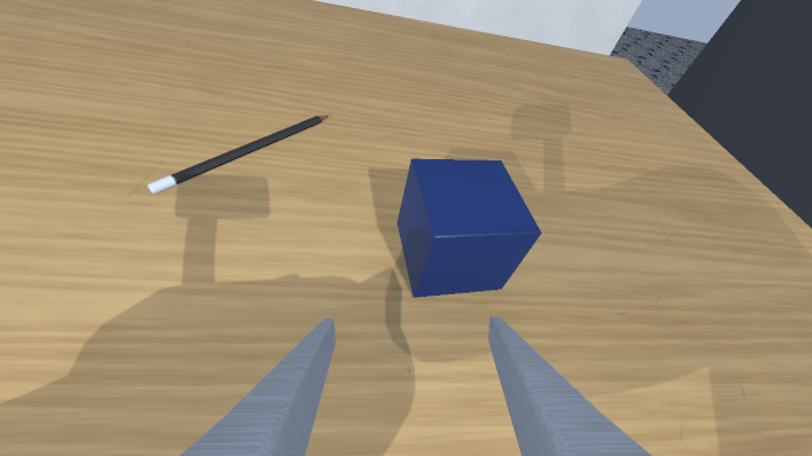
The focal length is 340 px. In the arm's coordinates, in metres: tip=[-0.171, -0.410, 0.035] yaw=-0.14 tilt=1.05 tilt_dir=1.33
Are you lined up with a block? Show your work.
Block: pixel (462, 226)
Spot straight below the gripper: (390, 382)
Offset right in the picture: about 0.026 m
Offset up in the picture: about 0.055 m
Picture right, in the arm's axes = (cos(yaw), sin(yaw)) = (cos(-0.14), sin(-0.14)) = (0.990, -0.140)
Picture up, in the arm's axes = (-sin(yaw), cos(yaw)) = (0.140, 0.990)
Move = offset right * picture right + offset up * picture up = 0.026 * (0.990, -0.140) + 0.055 * (0.140, 0.990) = (0.033, 0.051) m
Target = tip + move = (-0.171, -0.410) + (0.033, 0.051) = (-0.138, -0.359) m
Length of the move = sqrt(0.033^2 + 0.051^2) = 0.061 m
Lined up (within 0.02 m)? 0.061 >= 0.02, so no
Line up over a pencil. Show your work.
Pencil: pixel (232, 155)
Spot straight below the gripper: (390, 382)
Offset right in the picture: about -0.120 m
Offset up in the picture: about 0.146 m
Picture right, in the arm's axes = (cos(yaw), sin(yaw)) = (cos(-0.14), sin(-0.14)) = (0.990, -0.140)
Picture up, in the arm's axes = (-sin(yaw), cos(yaw)) = (0.140, 0.990)
Move = offset right * picture right + offset up * picture up = -0.120 * (0.990, -0.140) + 0.146 * (0.140, 0.990) = (-0.098, 0.161) m
Target = tip + move = (-0.171, -0.410) + (-0.098, 0.161) = (-0.269, -0.249) m
Length of the move = sqrt((-0.098)^2 + 0.161^2) = 0.188 m
Lined up already (within 0.02 m)? 0.188 >= 0.02, so no
